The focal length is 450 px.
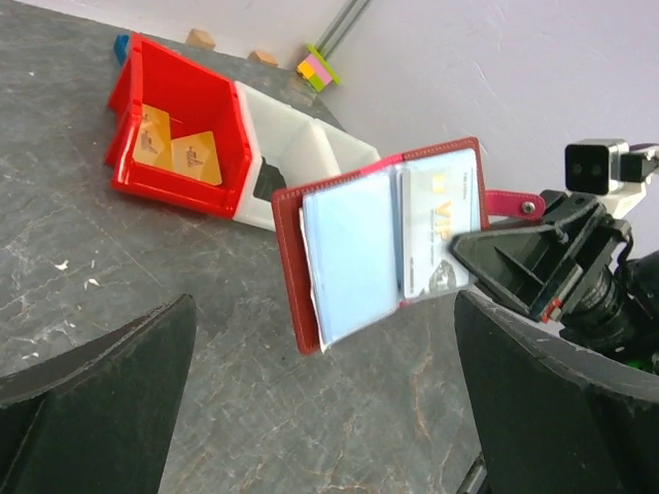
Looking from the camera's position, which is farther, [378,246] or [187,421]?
[187,421]

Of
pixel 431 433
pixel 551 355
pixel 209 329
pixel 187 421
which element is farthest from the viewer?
pixel 431 433

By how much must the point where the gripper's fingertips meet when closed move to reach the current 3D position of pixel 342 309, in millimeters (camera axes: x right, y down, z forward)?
(9, 19, 122)

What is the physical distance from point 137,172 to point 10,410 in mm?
365

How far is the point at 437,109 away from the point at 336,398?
57.3 centimetres

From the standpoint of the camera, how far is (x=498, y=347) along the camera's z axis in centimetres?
11.1

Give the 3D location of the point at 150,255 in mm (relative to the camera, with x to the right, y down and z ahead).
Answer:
(-160, 8, 399)

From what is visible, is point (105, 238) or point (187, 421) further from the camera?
point (105, 238)

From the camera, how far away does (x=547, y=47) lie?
0.686 m

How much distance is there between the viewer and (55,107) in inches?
17.10

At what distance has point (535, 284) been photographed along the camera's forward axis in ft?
1.061

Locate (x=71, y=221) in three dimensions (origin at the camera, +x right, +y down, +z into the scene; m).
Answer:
(-0.215, -0.021, 0.369)

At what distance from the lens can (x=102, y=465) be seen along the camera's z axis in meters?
0.087

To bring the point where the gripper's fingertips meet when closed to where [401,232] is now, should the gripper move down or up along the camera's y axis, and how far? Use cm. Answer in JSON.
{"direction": "up", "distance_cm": 2.9}

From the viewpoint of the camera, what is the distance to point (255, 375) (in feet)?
1.283

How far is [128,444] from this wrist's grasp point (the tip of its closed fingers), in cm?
7.1

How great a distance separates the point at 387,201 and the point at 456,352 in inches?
16.24

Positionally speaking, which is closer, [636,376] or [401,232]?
[636,376]

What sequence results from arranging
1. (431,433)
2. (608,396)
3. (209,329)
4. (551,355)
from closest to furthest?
1. (608,396)
2. (551,355)
3. (209,329)
4. (431,433)

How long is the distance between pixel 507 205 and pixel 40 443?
0.322 meters

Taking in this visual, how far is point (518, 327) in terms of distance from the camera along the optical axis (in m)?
0.109

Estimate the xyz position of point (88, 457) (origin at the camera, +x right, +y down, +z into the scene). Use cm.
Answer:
(-4.5, 3.9, 8.2)

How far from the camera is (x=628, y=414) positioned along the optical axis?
0.063 m

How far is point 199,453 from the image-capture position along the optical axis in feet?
1.046

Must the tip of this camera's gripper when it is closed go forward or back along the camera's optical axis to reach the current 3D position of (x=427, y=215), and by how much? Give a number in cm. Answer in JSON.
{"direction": "forward", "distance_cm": 14.2}

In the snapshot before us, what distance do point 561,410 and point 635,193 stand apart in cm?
33.1

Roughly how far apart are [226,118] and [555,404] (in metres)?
0.485
